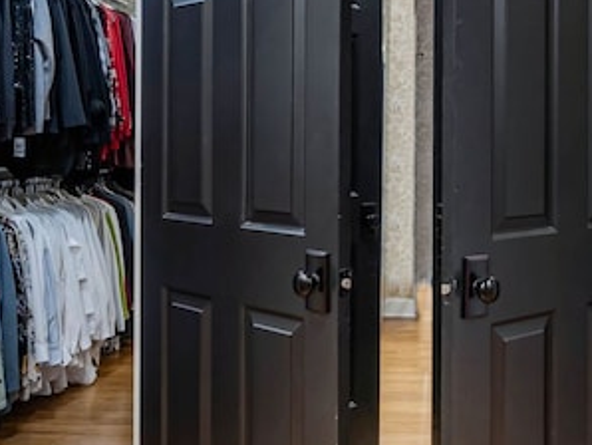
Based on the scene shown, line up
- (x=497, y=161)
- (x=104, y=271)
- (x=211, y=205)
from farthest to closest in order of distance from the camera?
(x=104, y=271) → (x=211, y=205) → (x=497, y=161)

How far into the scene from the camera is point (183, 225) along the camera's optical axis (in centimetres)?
188

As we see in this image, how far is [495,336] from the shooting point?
5.08 ft

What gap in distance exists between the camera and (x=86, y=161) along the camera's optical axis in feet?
11.7

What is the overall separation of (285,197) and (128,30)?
96.7 inches

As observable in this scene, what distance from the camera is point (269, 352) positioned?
5.55 feet

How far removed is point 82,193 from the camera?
12.4 ft

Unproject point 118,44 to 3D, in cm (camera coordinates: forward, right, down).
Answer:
(355, -85, -87)

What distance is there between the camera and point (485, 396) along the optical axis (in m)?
1.55

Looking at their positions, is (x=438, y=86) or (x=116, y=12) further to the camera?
(x=116, y=12)

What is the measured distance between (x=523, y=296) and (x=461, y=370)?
0.71 ft

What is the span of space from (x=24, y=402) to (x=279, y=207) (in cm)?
240

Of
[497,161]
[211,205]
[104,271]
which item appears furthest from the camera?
[104,271]

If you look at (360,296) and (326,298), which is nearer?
(326,298)

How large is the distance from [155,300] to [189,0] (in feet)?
2.60

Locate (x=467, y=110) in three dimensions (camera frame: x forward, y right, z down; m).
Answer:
(1.46, 0.36, -0.24)

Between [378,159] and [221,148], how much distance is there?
477 mm

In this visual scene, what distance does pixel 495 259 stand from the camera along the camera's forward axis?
59.7 inches

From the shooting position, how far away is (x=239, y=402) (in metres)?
1.77

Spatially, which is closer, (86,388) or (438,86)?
(438,86)

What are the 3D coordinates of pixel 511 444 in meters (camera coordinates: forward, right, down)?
(1.60, 0.48, 0.49)

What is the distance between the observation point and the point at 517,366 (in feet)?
5.19

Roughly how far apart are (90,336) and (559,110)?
2471 mm
